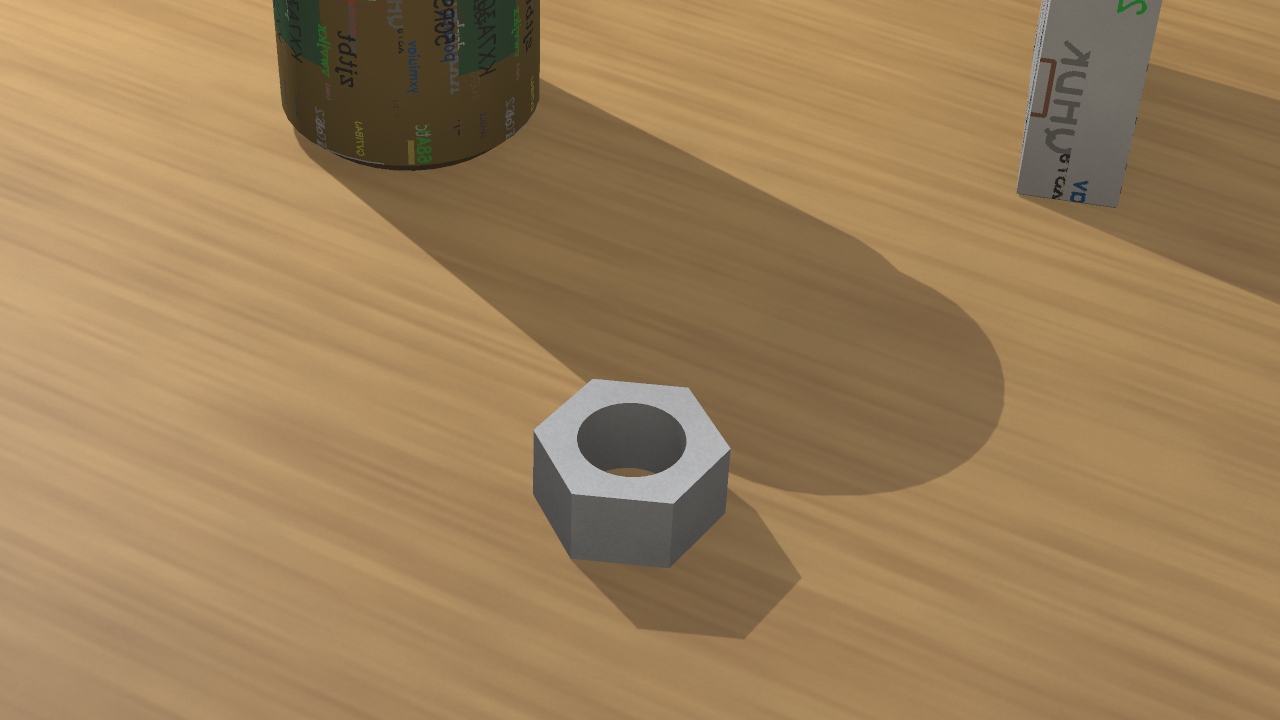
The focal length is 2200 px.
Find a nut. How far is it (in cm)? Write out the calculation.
Location: (637, 441)
Opposite edges: (533, 464), (727, 482)
Size in pixels = √((727 − 533)² + (482 − 464)²) = 195 px
True size ≈ 4.4 cm
Distance = focal length × true size ÷ size in pixels = 2200 × 4.4 ÷ 195 = 49.6 cm
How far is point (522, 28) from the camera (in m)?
0.59
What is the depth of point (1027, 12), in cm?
67.5
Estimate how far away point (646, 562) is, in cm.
49.0
